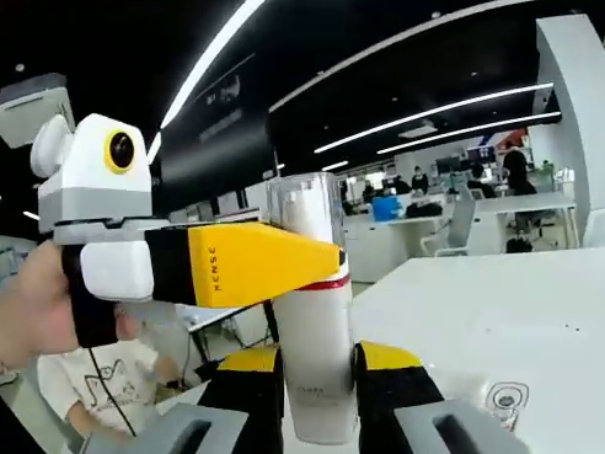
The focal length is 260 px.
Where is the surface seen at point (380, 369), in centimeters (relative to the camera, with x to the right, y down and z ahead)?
(2.7, 5.0, 7.8)

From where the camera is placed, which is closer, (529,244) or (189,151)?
(189,151)

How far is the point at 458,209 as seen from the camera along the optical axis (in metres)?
2.01

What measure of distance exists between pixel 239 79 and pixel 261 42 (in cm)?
219.8

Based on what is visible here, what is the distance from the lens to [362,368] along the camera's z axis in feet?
0.27

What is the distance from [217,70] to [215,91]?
7.879 ft

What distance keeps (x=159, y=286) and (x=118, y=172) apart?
92 mm

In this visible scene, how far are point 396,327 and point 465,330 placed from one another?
18.0 centimetres

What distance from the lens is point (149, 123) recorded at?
2.90 metres

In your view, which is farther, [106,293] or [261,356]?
[261,356]

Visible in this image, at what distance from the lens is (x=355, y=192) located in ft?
18.58

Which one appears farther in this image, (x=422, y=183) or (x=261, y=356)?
(x=422, y=183)

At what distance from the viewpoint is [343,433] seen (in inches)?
3.34

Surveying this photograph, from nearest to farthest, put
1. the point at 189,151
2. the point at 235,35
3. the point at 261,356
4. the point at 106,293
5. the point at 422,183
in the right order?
1. the point at 106,293
2. the point at 261,356
3. the point at 189,151
4. the point at 235,35
5. the point at 422,183

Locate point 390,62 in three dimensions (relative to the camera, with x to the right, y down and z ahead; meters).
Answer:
(1.119, -2.189, 2.789)

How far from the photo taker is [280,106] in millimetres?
3677

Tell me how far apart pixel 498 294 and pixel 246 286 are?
77.6cm

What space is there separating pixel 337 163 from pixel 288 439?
20.083 ft

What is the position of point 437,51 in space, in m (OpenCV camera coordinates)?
(1.698, -2.311, 2.469)

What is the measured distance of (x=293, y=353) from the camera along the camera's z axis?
9.0 cm

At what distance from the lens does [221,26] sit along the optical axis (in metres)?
1.53

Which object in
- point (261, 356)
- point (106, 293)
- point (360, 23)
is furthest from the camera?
point (360, 23)

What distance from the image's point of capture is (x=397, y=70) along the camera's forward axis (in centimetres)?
300.3
